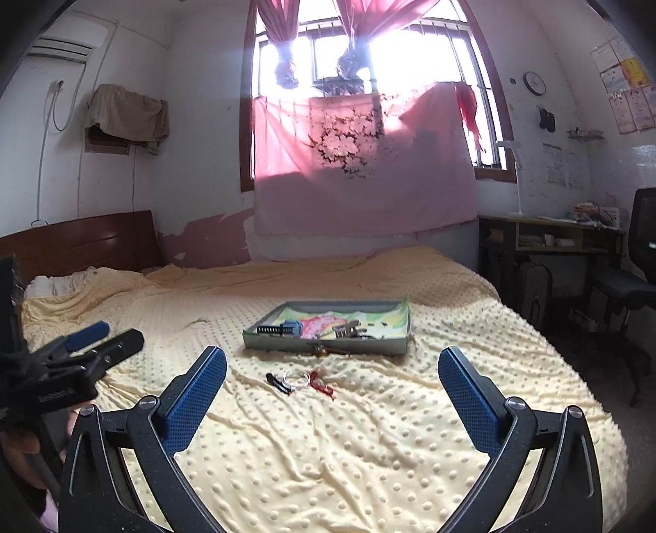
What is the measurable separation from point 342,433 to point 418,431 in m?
0.095

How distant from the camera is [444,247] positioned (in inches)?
52.72

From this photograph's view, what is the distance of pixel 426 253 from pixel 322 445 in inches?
41.44

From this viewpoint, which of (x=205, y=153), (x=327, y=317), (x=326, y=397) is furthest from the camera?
(x=205, y=153)

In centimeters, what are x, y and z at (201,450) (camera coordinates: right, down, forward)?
(-15.1, 20.4, 21.6)

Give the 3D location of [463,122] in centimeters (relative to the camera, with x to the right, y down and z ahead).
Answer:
(81.8, -94.5, 117.9)

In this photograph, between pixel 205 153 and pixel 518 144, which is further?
pixel 205 153

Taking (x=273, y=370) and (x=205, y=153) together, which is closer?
(x=273, y=370)

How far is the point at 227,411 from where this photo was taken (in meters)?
0.314

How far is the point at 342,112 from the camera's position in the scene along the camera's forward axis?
50.77 inches

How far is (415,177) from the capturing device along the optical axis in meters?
1.276

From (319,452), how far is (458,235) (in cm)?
137.2

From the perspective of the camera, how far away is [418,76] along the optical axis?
1149 millimetres

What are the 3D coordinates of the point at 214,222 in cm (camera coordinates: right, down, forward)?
(-80.1, -37.3, 159.4)

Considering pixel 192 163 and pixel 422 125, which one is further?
pixel 192 163

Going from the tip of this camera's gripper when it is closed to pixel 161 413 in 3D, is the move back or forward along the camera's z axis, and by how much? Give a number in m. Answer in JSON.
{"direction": "back", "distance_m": 0.071}

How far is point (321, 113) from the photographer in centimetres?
131.5

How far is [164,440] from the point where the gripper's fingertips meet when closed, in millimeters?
93

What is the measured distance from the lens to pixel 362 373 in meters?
0.386

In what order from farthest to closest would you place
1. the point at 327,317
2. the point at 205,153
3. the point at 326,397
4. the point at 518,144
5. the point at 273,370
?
the point at 205,153 → the point at 518,144 → the point at 327,317 → the point at 273,370 → the point at 326,397

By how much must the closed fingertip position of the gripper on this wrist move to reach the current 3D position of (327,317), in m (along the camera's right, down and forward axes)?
(-0.007, 0.071, 0.540)

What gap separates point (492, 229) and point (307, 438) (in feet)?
4.343

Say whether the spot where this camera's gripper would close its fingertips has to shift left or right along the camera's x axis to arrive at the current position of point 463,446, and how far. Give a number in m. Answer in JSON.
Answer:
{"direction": "right", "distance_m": 0.146}

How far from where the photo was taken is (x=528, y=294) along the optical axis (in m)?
0.898

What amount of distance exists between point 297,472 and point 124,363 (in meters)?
0.474

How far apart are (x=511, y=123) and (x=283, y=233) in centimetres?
166.4

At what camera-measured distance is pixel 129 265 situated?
4.481ft
